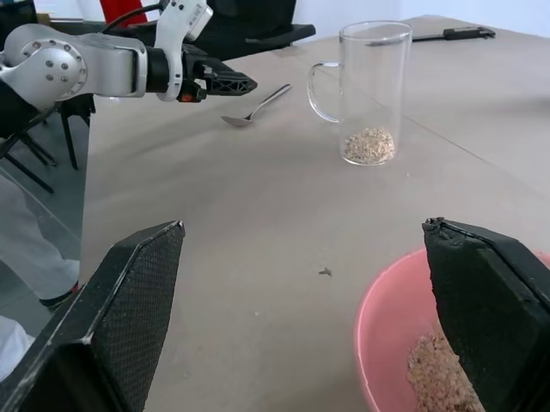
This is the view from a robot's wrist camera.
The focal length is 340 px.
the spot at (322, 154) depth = 382 mm.
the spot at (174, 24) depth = 360 mm.
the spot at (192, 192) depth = 354 mm.
